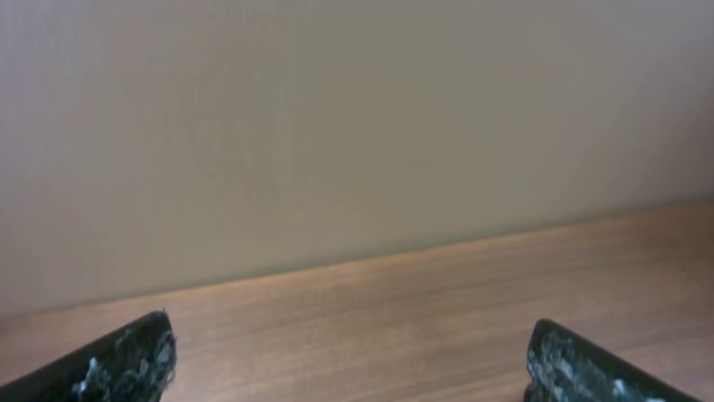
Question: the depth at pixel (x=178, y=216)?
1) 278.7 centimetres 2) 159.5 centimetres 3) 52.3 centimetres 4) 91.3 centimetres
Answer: 3

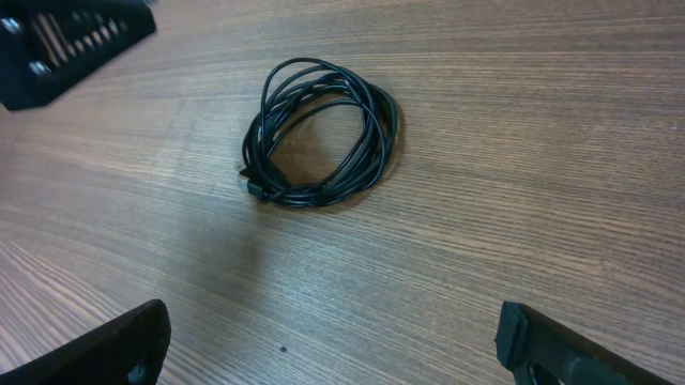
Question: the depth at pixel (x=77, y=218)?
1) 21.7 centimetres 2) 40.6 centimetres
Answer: 2

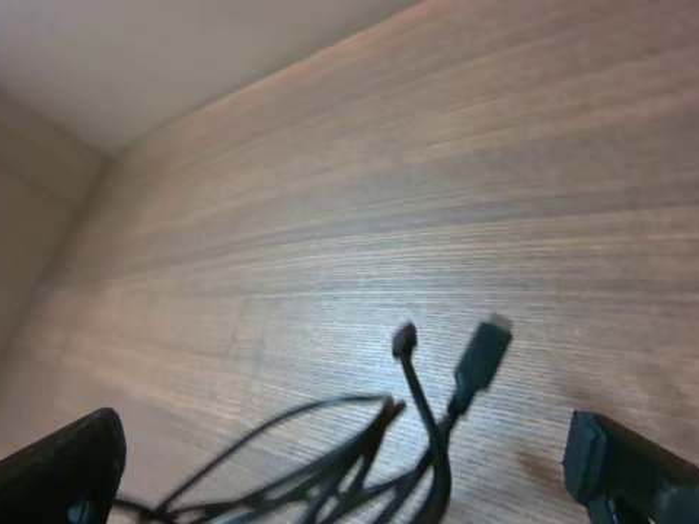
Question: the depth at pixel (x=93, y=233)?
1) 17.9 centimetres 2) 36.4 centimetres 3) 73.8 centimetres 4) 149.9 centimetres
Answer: 3

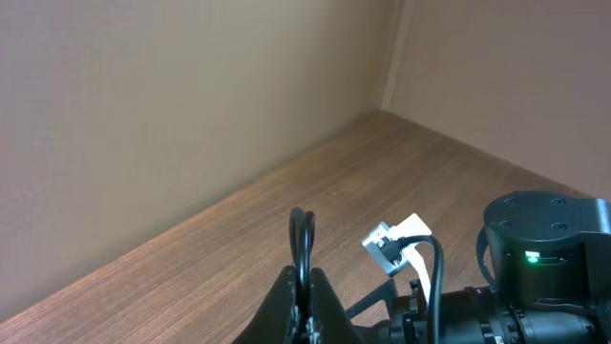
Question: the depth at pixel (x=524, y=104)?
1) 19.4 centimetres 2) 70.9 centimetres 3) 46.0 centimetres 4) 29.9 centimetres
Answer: 2

